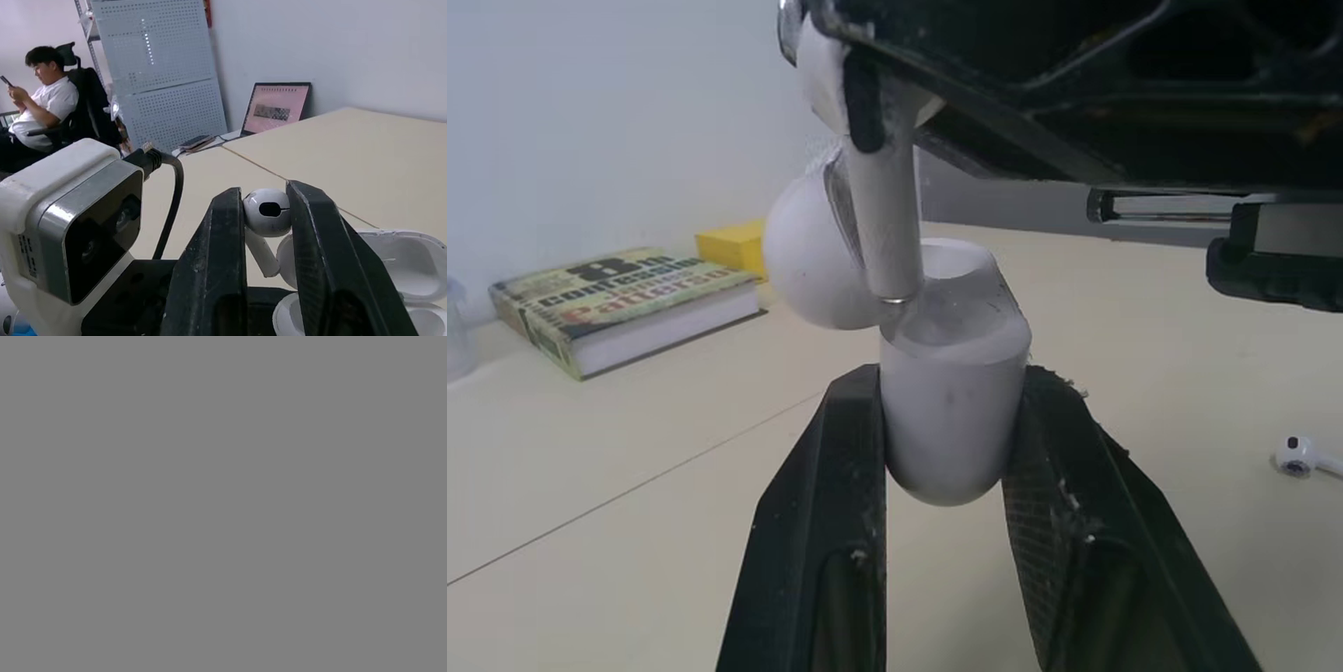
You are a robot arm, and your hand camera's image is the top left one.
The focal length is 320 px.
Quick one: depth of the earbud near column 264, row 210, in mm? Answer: 95 millimetres from the camera.
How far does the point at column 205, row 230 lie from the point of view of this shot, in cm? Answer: I'd say 7.4 centimetres.
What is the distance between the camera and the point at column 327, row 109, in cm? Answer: Depth: 89.7 centimetres.
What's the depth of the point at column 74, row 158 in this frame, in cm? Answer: It's roughly 12.2 centimetres from the lens.
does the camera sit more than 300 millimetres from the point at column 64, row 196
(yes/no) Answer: no
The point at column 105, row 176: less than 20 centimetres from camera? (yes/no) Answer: yes
